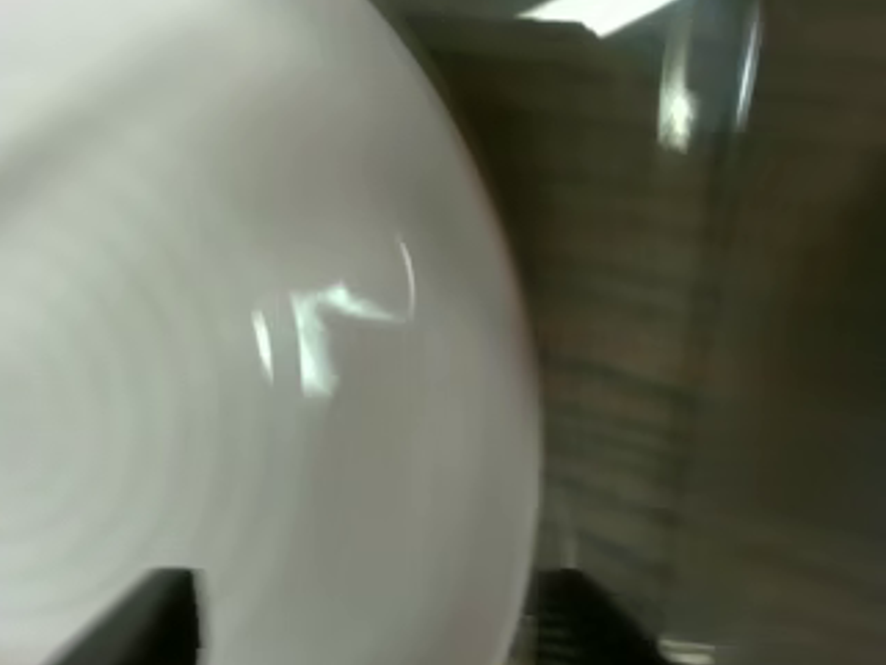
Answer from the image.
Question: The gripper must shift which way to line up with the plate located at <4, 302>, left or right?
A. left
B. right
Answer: A

